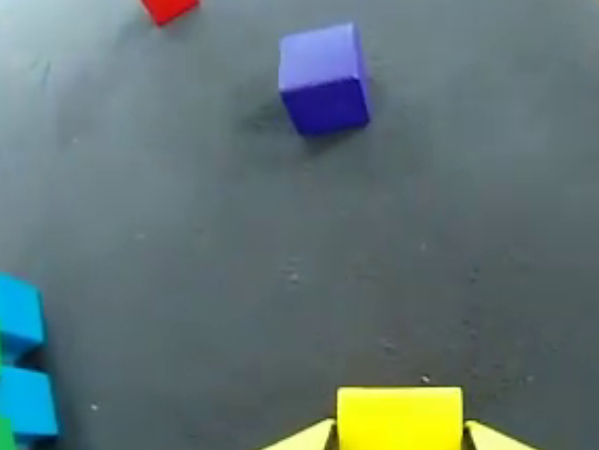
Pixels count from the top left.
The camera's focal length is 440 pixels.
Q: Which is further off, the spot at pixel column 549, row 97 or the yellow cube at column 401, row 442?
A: spot at pixel column 549, row 97
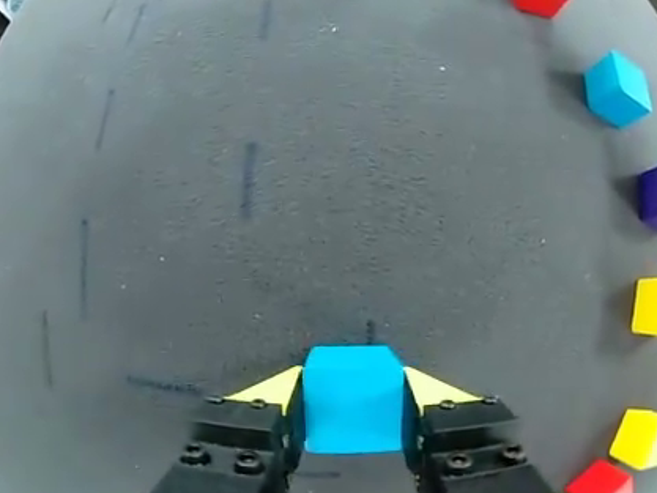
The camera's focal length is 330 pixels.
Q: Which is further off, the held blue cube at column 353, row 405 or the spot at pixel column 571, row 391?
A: spot at pixel column 571, row 391
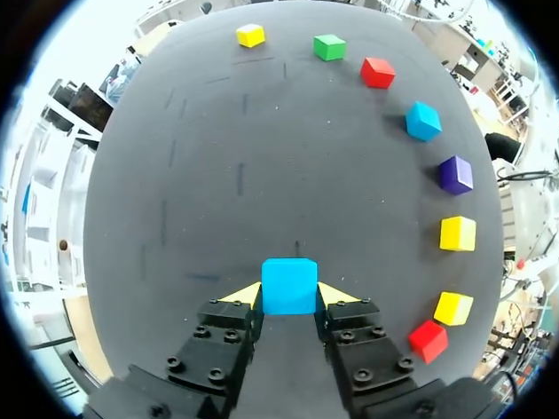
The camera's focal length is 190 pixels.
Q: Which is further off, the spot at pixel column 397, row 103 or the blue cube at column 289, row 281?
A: spot at pixel column 397, row 103
